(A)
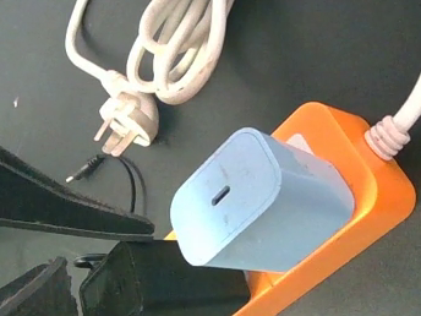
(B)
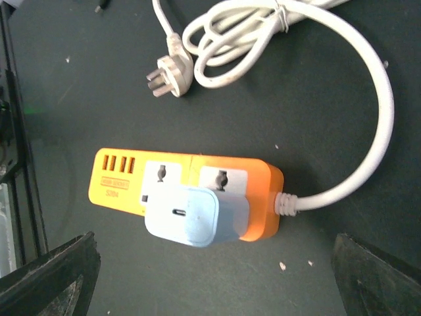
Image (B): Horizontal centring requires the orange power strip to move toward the right.
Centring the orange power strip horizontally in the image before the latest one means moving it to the left.
